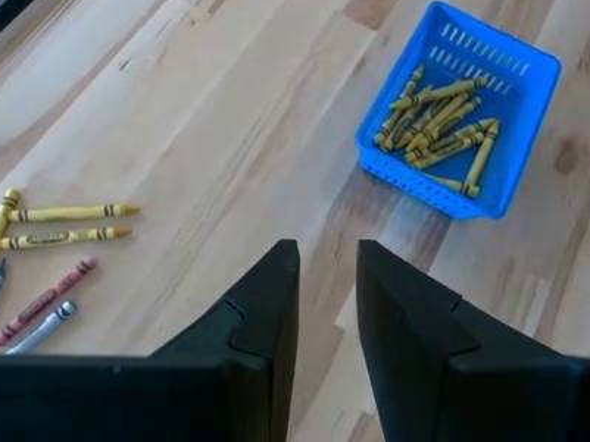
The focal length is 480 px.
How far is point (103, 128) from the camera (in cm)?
38.2
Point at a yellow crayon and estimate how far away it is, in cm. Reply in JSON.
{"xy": [11, 198], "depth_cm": 34.9}
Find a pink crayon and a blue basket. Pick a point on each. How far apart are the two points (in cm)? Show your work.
Pink crayon: at (50, 295), depth ≈ 32.9 cm
Blue basket: at (462, 50), depth ≈ 40.1 cm
Gap across the image ≈ 36.6 cm
Depth gap = 40.1 − 32.9 = 7.2 cm
Total distance = √(gap across the image² + depth gap²) = √(36.6² + 7.2²) = 37.3 cm
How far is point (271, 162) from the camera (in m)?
0.384
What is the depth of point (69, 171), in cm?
36.7
